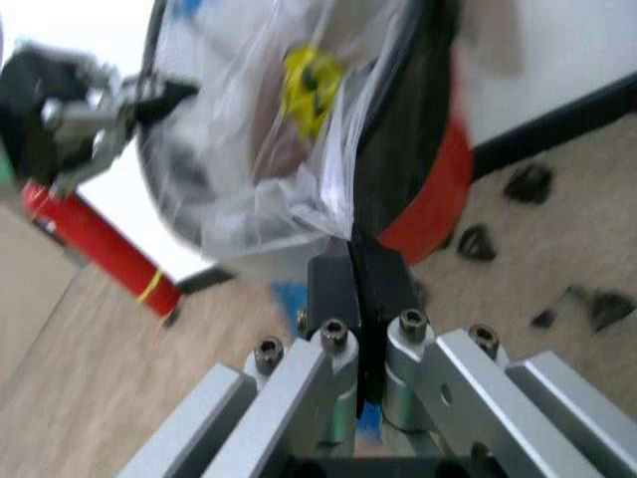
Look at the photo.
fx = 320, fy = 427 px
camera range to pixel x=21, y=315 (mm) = 1611
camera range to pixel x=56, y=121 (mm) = 195
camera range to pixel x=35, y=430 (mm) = 1120
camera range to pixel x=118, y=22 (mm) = 515
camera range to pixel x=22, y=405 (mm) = 1317
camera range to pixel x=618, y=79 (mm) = 438
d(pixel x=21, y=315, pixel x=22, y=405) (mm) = 462
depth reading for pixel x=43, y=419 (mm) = 1132
